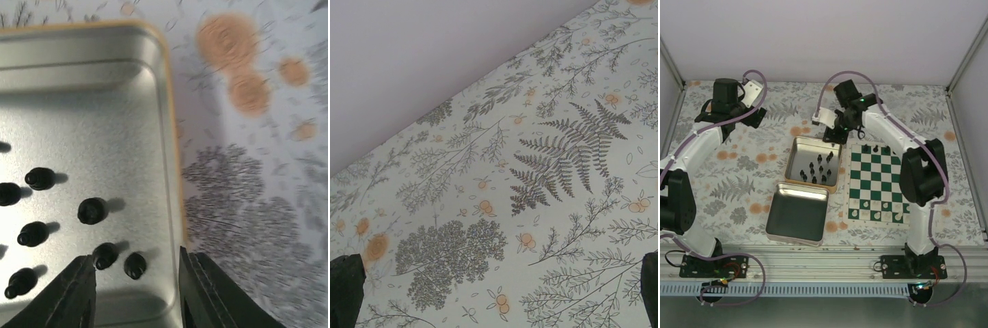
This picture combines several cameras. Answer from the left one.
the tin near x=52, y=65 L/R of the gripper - Left.
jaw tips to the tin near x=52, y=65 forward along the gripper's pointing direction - 14.2 cm.
